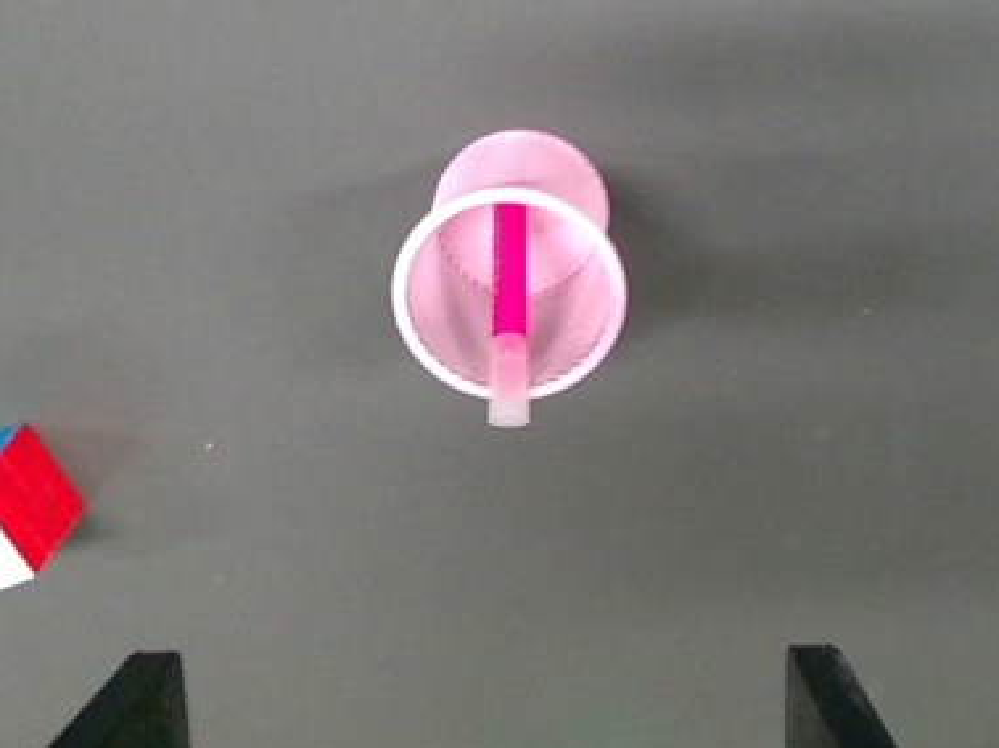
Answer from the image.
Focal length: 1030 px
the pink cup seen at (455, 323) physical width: 8.8 centimeters
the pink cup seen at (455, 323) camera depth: 44.4 centimeters
